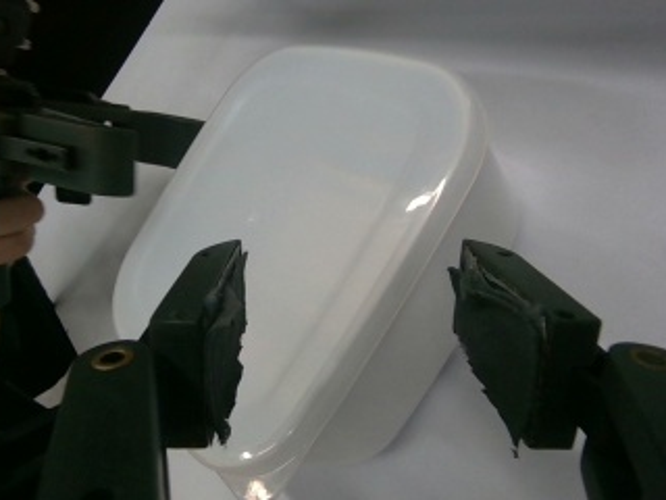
What is the depth value of the point at (356, 242)? [mm] Digits only.
Answer: 115
For this image, determine the depth of the container near (311, 251). [mm] Digits only.
Answer: 123
how far away is the point at (73, 273) from the camera in this shot
[mm] Digits only.
Answer: 330
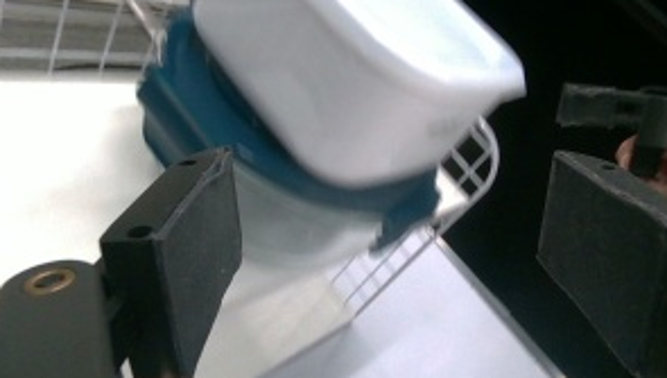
What is the depth value of the box near (344, 48)? [mm] Digits only.
Answer: 167
For this image, determine the depth of the point at (365, 84). [mm] Digits only.
Answer: 168
how far away is the point at (152, 315) from the camera in this shot
[mm] Digits only.
Answer: 78
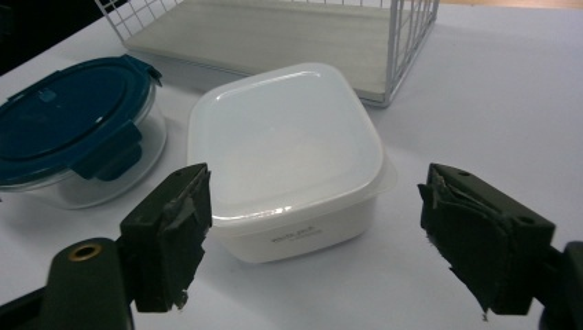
What is the depth value of the white square lidded container near (289, 145)? [mm] Digits only.
Answer: 176
For this image, determine the depth of the dark teal clip lid near (65, 114). [mm] Digits only.
Answer: 238
how far away is the point at (497, 252) from the camera in this shot
[mm] Digits only.
Answer: 67
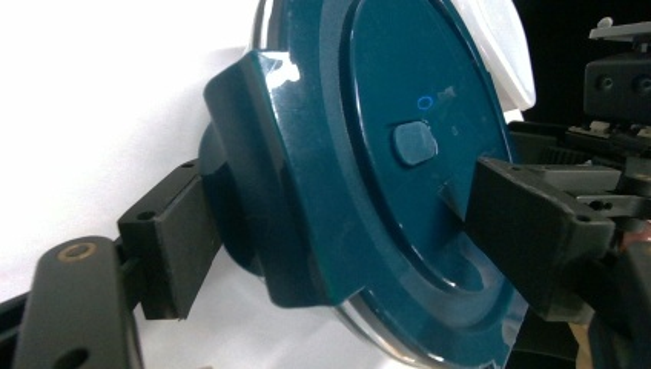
What is the depth value of the lid near (384, 154)? [mm] Digits only.
Answer: 77
For this image, determine the depth of the point at (602, 191). [mm] Digits only.
Answer: 115
how far away is the point at (266, 40) from the camera in this shot
[mm] Digits only.
Answer: 63
